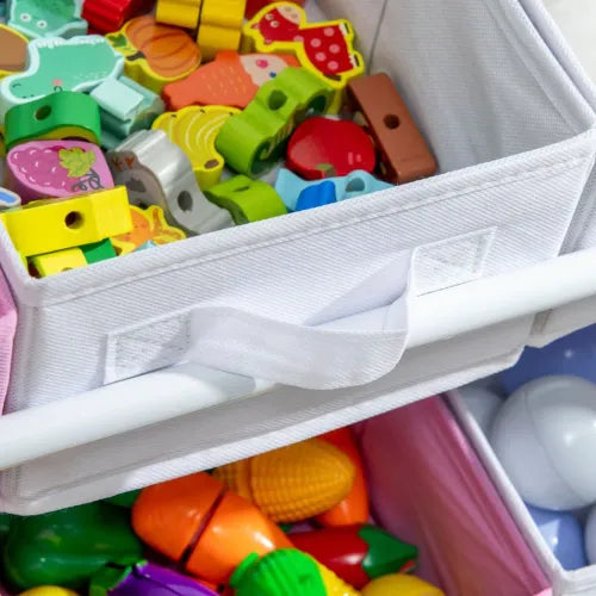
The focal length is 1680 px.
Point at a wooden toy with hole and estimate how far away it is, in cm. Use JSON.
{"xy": [227, 80], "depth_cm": 71.6}
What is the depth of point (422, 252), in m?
0.625
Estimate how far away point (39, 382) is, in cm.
58.8
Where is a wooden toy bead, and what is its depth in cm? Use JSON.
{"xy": [54, 119], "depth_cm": 65.6}
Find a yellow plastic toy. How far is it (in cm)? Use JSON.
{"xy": [292, 479], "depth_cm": 74.4}
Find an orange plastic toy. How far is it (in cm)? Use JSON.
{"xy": [203, 526], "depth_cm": 71.1}
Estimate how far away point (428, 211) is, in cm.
60.8
